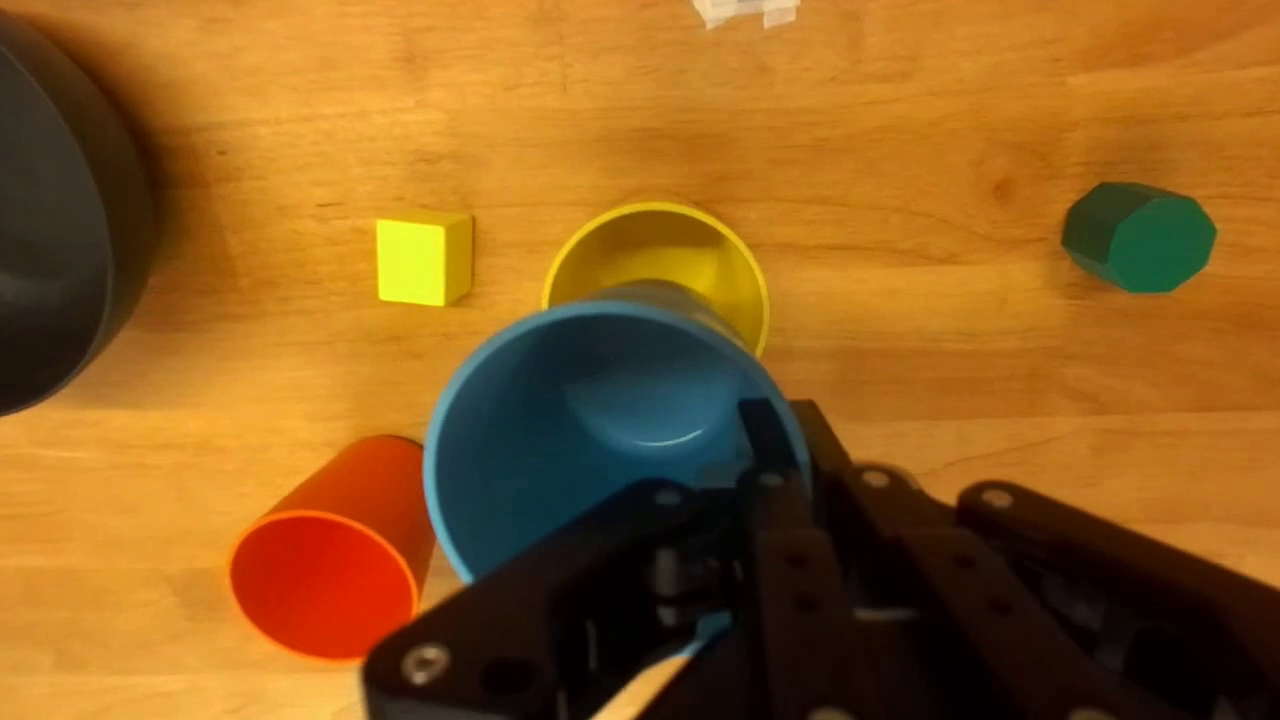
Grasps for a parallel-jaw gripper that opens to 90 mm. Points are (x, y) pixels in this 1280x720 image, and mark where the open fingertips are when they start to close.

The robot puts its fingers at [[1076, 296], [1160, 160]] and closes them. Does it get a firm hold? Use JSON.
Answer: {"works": true}

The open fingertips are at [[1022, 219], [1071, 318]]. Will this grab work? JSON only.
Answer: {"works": false, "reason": "slips"}

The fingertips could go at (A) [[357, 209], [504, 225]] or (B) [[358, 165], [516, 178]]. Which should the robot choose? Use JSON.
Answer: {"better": "A", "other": "misses"}

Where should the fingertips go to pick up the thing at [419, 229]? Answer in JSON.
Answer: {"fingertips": [[370, 243], [494, 257]]}

